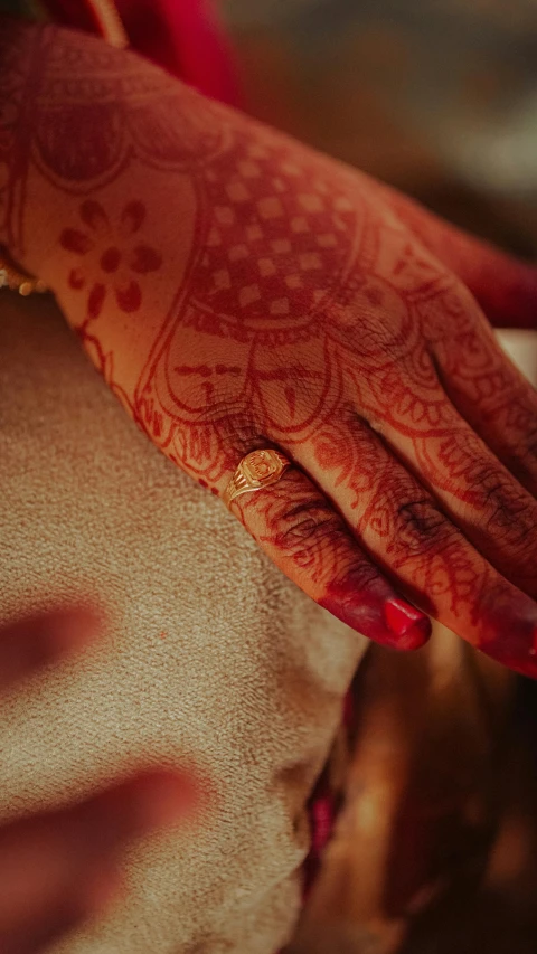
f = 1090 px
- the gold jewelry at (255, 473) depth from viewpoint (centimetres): 23.2
